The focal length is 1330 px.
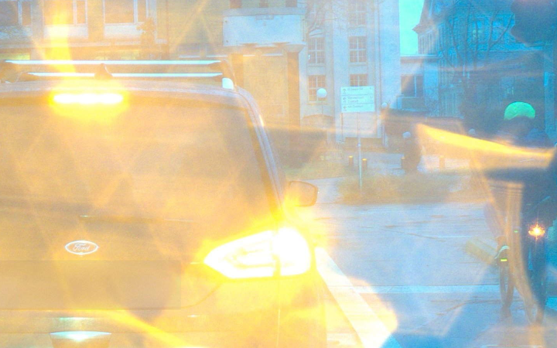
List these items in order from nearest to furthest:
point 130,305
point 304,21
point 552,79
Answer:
point 130,305
point 552,79
point 304,21

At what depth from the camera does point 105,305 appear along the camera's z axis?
15.3 ft

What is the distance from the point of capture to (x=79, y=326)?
4681mm

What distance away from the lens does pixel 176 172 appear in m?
4.76

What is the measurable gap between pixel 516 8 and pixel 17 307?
866cm

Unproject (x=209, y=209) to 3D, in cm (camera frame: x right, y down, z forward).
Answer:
(-25, 13, 477)

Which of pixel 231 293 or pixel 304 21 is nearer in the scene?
pixel 231 293

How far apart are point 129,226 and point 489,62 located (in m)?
8.33

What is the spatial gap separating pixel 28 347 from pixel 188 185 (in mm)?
804

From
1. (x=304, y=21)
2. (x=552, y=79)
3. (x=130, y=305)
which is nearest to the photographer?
(x=130, y=305)

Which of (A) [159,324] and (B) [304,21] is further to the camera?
(B) [304,21]

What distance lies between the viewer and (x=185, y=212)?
4726mm

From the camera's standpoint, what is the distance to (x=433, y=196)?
1278cm

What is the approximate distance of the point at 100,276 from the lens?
15.5ft

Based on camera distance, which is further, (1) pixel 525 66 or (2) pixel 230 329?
(1) pixel 525 66

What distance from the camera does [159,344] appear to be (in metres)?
4.72

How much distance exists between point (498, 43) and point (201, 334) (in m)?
8.46

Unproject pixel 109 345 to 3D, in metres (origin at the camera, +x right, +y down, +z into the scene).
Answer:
(-0.60, 0.60, 4.71)

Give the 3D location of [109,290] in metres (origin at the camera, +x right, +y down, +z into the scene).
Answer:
(-0.60, 0.41, 4.73)

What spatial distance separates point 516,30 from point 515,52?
0.70 feet

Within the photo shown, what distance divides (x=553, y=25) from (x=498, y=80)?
2.35ft

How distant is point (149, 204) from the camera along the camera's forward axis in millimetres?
4767

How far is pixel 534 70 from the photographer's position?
12.5 m
